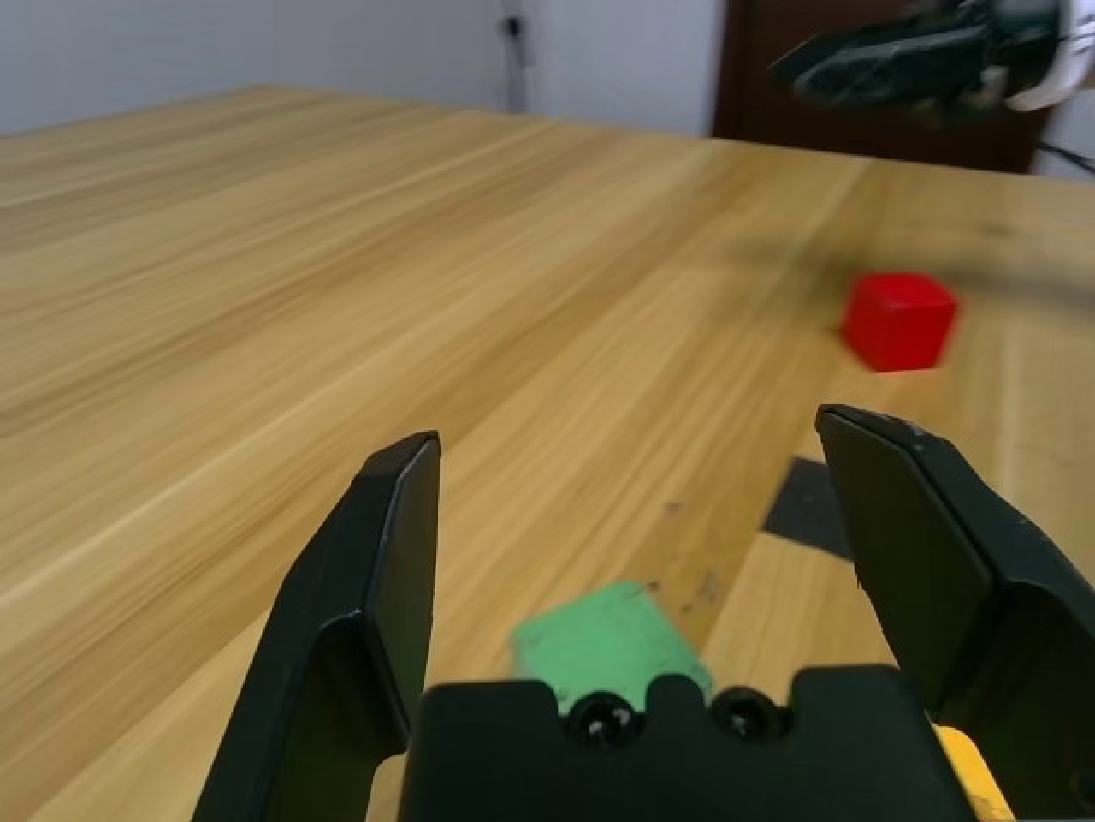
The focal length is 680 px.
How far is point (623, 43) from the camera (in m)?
1.89
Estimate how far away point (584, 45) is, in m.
1.94
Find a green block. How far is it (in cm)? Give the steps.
Location: (606, 644)
Opposite edges: (514, 674), (680, 633)
Size in pixels = sqrt((680 - 514)^2 + (674 - 633)^2) = 171 px
Real size ≈ 5.5 cm
Distance = focal length * real size / size in pixels = 680 * 5.5 / 171 = 21.9 cm
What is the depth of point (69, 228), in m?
0.49
